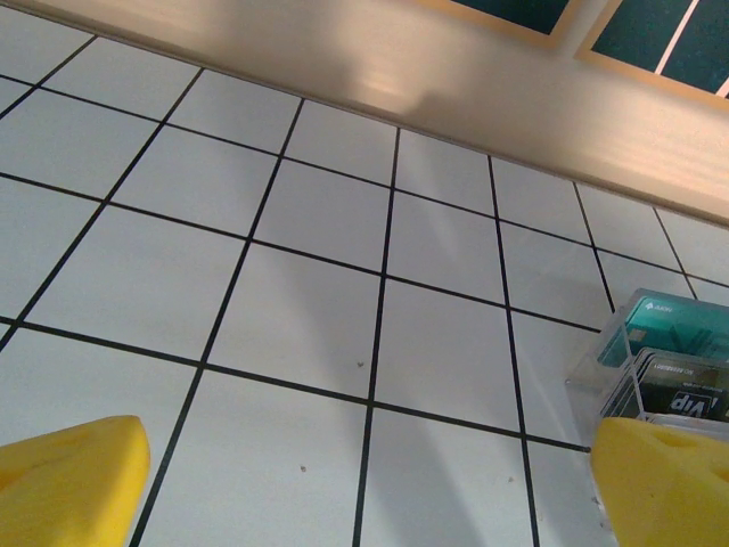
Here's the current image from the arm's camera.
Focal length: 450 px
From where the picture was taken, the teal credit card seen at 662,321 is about 277 mm away.
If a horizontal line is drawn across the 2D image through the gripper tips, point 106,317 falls above it.
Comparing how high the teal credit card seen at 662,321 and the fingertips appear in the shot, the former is higher.
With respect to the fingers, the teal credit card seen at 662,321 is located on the right.
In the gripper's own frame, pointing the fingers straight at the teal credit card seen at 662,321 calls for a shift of 184 mm to the right and 77 mm down.
